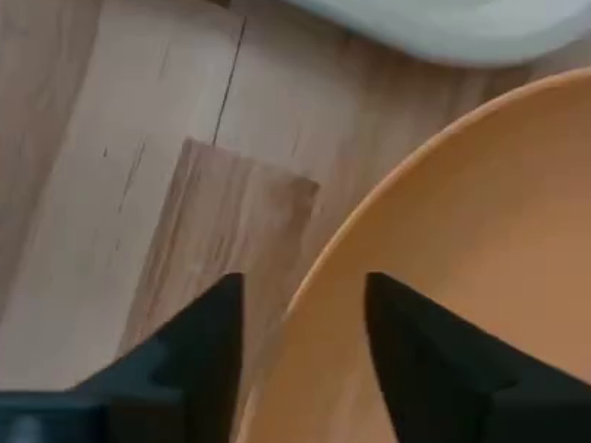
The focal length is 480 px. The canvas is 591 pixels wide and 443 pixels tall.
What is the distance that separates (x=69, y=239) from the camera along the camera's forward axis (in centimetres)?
13.1

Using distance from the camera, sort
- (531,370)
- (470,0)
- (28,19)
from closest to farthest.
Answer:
(531,370), (28,19), (470,0)

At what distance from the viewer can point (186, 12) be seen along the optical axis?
0.14m

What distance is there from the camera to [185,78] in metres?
0.14

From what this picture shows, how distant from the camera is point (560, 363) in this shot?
16.4 cm

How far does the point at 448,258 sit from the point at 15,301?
0.410 ft

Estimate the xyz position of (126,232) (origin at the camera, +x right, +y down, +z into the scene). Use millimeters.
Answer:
(-49, 3, 135)

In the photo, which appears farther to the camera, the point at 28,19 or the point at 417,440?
the point at 28,19

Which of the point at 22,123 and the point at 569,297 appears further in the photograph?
the point at 569,297

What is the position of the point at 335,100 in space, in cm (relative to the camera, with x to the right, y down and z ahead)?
(1.2, -3.8, 14.9)

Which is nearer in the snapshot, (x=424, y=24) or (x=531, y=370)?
(x=531, y=370)

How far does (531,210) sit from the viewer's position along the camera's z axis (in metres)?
0.15

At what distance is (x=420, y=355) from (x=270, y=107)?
0.09m

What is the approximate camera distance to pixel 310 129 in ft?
0.48

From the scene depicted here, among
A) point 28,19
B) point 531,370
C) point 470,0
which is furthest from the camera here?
point 470,0

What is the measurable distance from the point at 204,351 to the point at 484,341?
43 millimetres

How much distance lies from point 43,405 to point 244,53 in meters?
0.12

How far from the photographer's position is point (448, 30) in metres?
0.14

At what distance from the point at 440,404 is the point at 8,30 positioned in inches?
5.39

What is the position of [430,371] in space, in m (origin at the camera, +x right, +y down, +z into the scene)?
(0.021, 0.024, 0.076)

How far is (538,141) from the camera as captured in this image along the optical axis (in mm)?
140

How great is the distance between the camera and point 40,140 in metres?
0.13

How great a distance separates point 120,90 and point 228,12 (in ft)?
0.13
